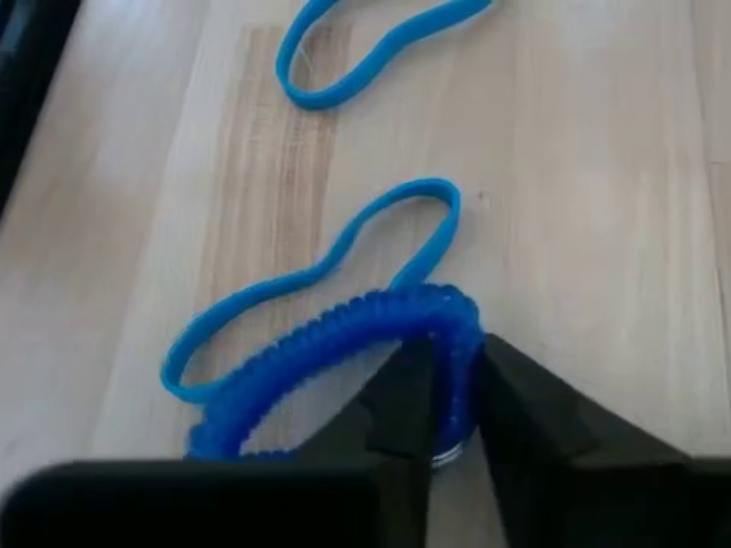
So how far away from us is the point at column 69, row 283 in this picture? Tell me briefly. It's roughly 11.7 cm from the lens.
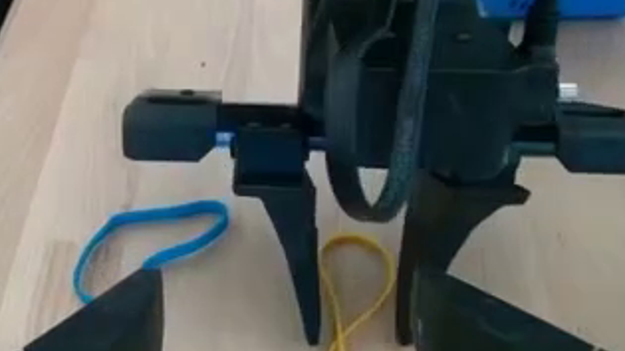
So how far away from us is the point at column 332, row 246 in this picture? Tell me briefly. It's roughly 29.6 cm from the lens.
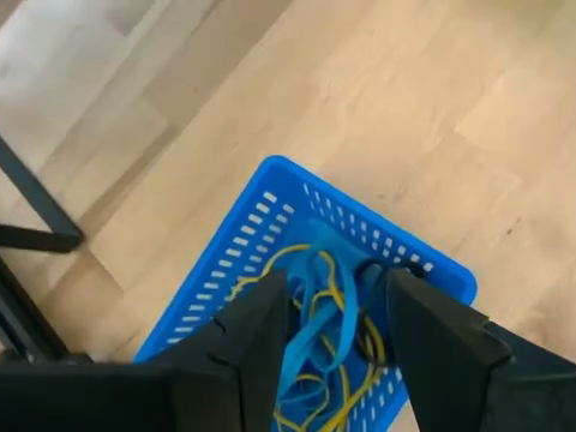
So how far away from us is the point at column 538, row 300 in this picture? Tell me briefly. It's roughly 19.8 cm from the lens.
